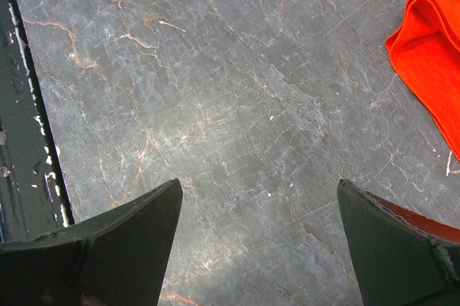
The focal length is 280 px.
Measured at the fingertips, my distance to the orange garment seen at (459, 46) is 259 mm.
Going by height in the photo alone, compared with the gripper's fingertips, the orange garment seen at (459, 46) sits higher.
